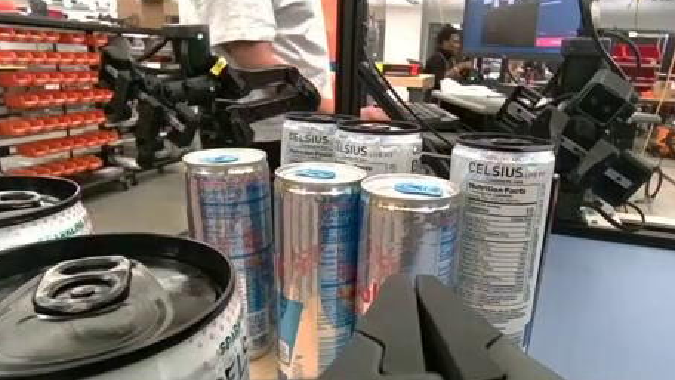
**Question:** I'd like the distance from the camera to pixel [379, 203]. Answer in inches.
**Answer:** 9.4 in.

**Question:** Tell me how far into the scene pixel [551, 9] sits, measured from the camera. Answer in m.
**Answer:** 1.239 m.

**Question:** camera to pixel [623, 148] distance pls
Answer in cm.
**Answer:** 56.0 cm.

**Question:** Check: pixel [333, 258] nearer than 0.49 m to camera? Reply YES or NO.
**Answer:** YES.

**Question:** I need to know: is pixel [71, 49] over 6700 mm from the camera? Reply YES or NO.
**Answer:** NO.

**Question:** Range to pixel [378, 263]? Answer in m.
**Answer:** 0.246 m.

